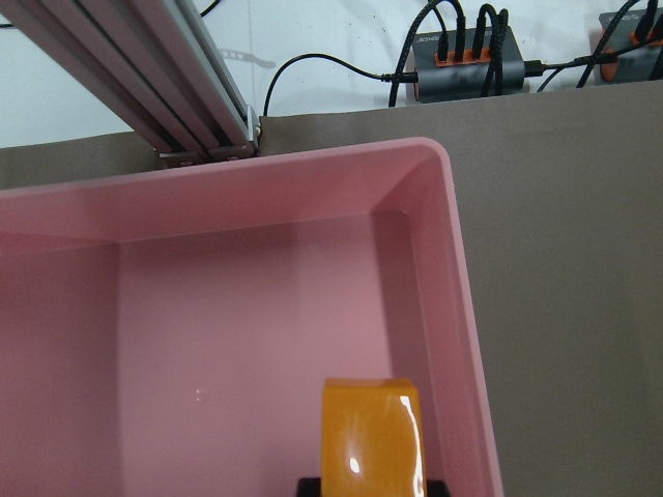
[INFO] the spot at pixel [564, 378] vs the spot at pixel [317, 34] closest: the spot at pixel [564, 378]
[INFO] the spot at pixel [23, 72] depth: 49.6 cm
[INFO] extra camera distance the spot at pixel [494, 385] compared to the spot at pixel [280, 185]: 4.3 cm
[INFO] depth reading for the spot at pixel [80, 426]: 32.0 cm
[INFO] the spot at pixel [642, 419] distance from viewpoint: 30.2 cm
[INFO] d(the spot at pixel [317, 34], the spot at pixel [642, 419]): 42.7 cm
